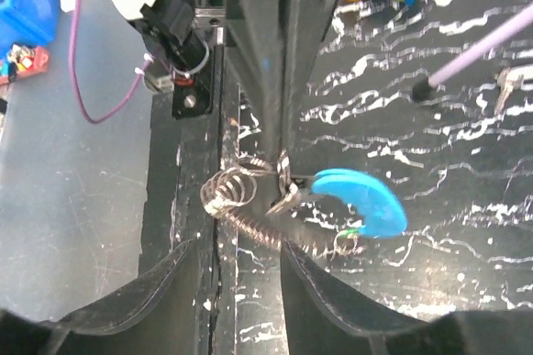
If sunlight bounced off a mirror at the key seen at [509, 80] and landed on the blue clip seen at [358, 189], which way in the frame would the reflected light travel, left or right?
[A] right [B] left
[B]
With equal real widths, which would appear wider in the image: the blue clip seen at [358, 189] or the key seen at [509, 80]?
[A] the key [B] the blue clip
[B]
Suppose you stand behind the camera facing the same way. Which shoulder, right or left, is the key seen at [509, 80] farther from?
[A] right [B] left
[B]
Moving straight from the camera at a steady speed, which of the key seen at [509, 80] or the blue clip seen at [358, 189] would be reached later?
[A] the key [B] the blue clip
[A]
If the photo is revealed on screen with a downward wipe, which of the blue clip seen at [358, 189] or the key seen at [509, 80] shows up first?
[A] the blue clip [B] the key
[B]
